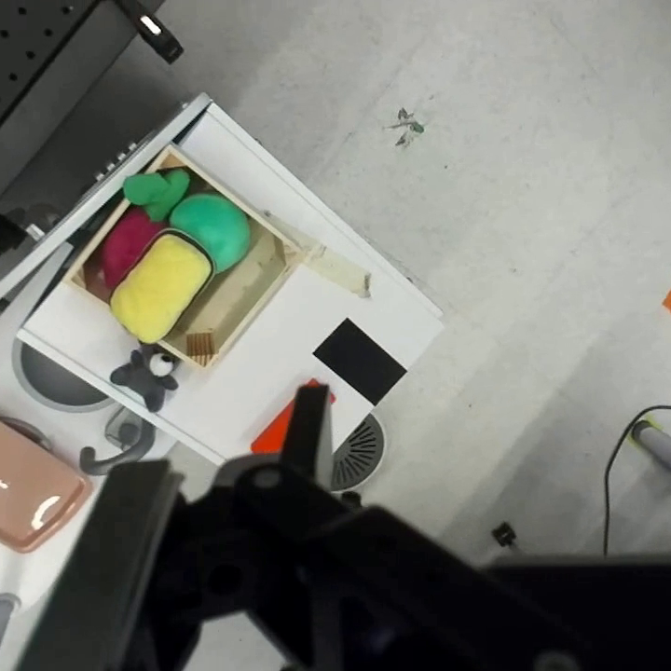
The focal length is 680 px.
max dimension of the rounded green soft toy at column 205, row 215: 61 mm.
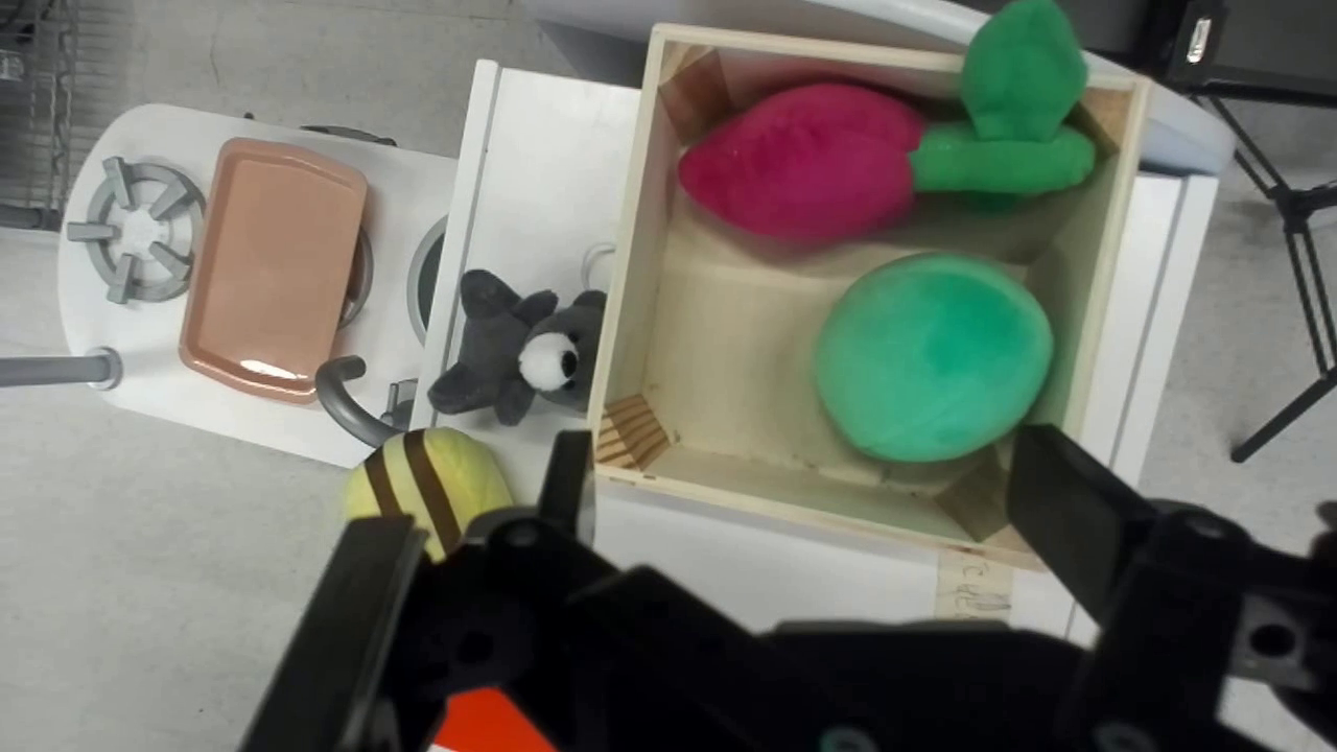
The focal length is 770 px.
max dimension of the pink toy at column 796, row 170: 65 mm.
